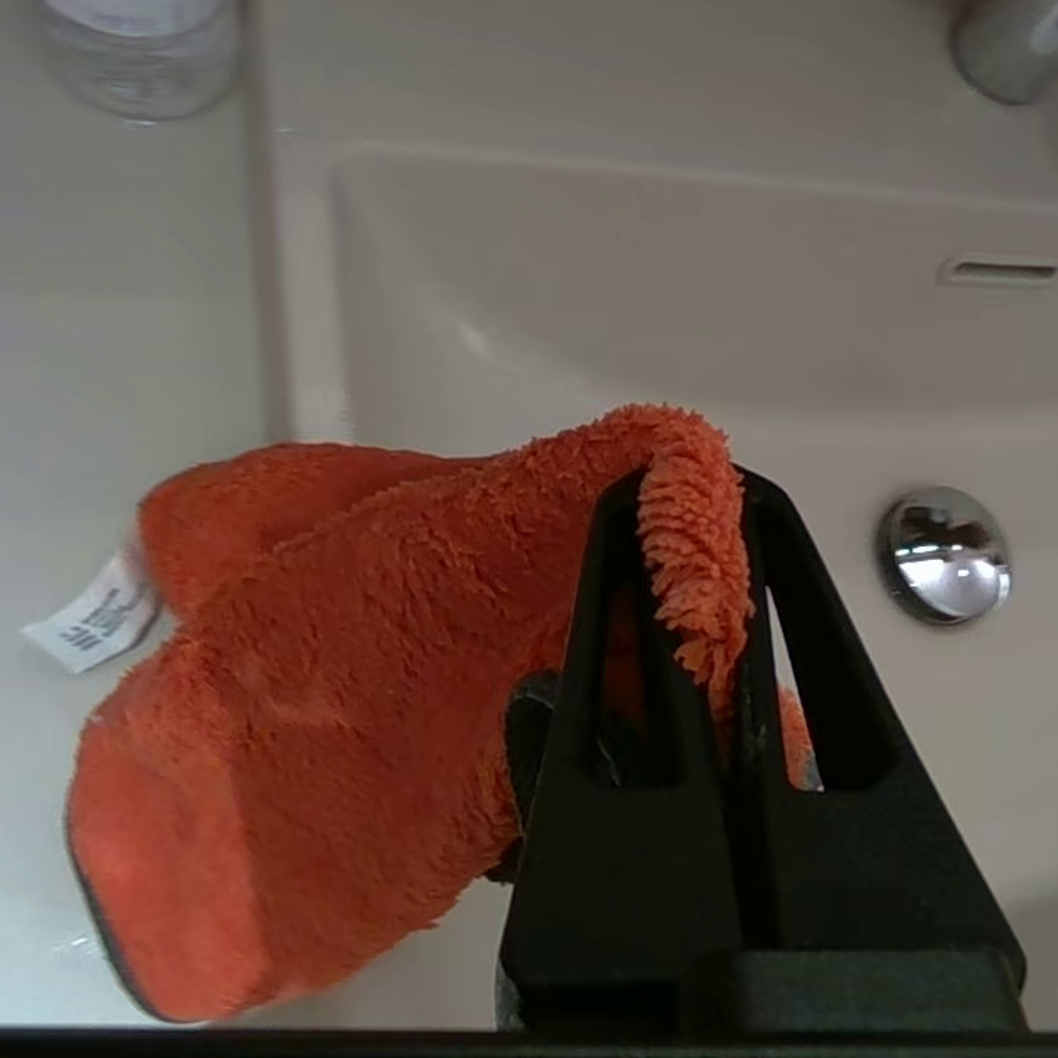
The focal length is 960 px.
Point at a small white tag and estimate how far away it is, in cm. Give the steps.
Position in the image: (93, 629)
Edge pixels: (82, 592), (128, 648)
Span in the image = √((128 − 82)² + (648 − 592)²) = 72 px
Real span ≈ 2.1 cm
Distance from the camera = focal length × real span / span in the image = 960 × 2.1 / 72 = 28.0 cm
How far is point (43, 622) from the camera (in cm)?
27.3
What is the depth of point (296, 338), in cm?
27.1
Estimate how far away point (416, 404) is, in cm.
34.5
